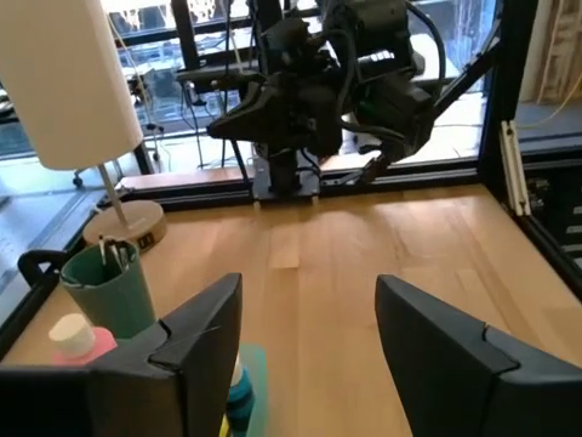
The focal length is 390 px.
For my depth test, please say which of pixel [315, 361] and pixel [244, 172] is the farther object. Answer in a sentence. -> From the camera's viewpoint, the farther of pixel [315, 361] and pixel [244, 172] is pixel [244, 172].
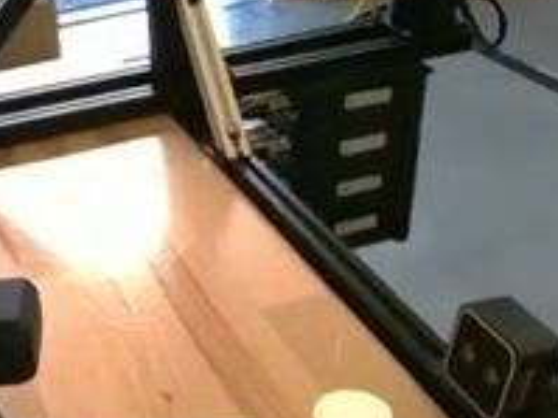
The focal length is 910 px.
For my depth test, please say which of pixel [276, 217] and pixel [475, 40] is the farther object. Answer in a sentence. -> From the camera's viewpoint, the farther of pixel [276, 217] and pixel [475, 40] is pixel [475, 40].
